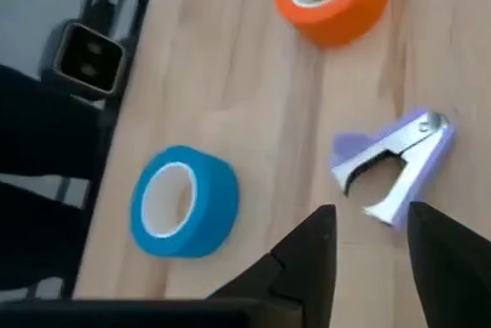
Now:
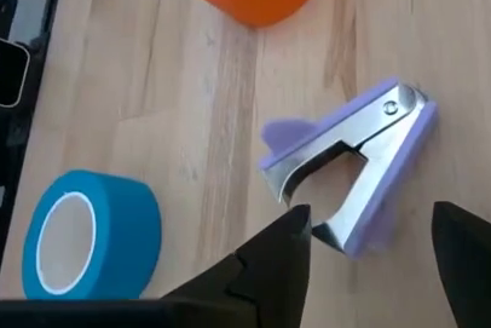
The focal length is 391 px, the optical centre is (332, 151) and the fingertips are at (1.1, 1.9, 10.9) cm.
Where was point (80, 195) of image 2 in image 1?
[182, 164]
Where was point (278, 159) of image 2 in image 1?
[341, 161]
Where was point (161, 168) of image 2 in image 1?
[241, 151]
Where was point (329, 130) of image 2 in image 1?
[379, 141]
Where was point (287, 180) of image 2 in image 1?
[347, 176]
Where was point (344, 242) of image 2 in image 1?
[391, 218]
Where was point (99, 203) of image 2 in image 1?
[198, 172]
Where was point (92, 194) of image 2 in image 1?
[191, 164]
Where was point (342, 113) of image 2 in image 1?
[389, 129]
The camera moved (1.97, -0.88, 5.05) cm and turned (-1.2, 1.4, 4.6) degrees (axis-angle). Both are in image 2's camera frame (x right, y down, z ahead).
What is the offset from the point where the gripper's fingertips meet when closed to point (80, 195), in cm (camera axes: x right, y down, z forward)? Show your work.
Same point in image 1: (182, 164)
Lens distortion: small
With the camera's turn undone = (182, 164) rotated by (1.2, -1.4, -4.6) degrees = (172, 168)
Parallax in x = 172 - 80 = 92 px
Pixels from centre = 172 - 332 = -160 px
Depth = (focal length * move right - pixels from centre * move ahead) / parallax = (391 * 1.97 - (-160) * 5.05) / 92 = (770.27 - (-808)) / 92 = 1578.27 / 92 = 17.2 cm
Right of the camera ≈ -11.3 cm
Down from the camera ≈ 2.0 cm
Offset = (right, down, depth) - fingertips = (-11.3, 2.0, 17.2) - (1.1, 1.9, 10.9) = (-12.4, 0.1, 6.3) cm
If I closed now, would that point be between the fingertips? no
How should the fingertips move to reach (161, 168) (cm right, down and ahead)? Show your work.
Same point in image 1: (241, 151)
Lens distortion: small
With the camera's turn undone = (241, 151) rotated by (1.2, -1.4, -4.6) degrees = (231, 151)
Parallax in x = 231 - 161 = 70 px
Pixels from centre = 231 - 332 = -101 px
Depth = (focal length * move right - pixels from centre * move ahead) / parallax = (391 * 1.97 - (-101) * 5.05) / 70 = (770.27 - (-510.05)) / 70 = 1280.32 / 70 = 18.3 cm
Right of the camera = (x - centre x) * depth / focal length = (161 - 332) * 18.3 / 391 = -8.0 cm
Down from the camera = (y - centre y) * depth / focal length = (168 - 151) * 18.3 / 391 = 0.8 cm
Offset = (right, down, depth) - fingertips = (-8.0, 0.8, 18.3) - (1.1, 1.9, 10.9) = (-9.1, -1.1, 7.4) cm
If I closed now, would that point be between the fingertips? no
